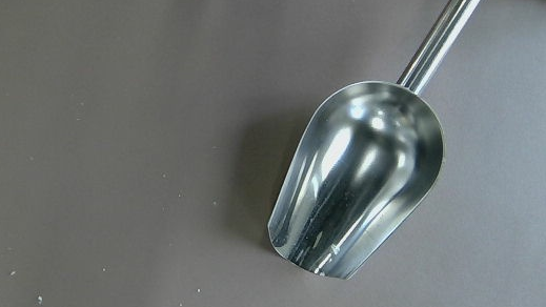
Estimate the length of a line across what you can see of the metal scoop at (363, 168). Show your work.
True size ~ 20.7 cm
Edges: (312, 271), (441, 13)
Apparent size = sqrt((441 - 312)**2 + (271 - 13)**2) = 288 px
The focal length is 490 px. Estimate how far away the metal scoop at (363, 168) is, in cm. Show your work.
Distance from the camera = focal length * true size / apparent size = 490 * 20.7 / 288 = 35.2 cm
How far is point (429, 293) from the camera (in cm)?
36.6
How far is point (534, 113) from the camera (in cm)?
39.2
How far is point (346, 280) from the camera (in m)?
0.364
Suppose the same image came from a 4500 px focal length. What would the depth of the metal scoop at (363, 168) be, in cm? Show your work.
Distance from the camera = focal length * true size / apparent size = 4500 * 20.7 / 288 = 323.4 cm
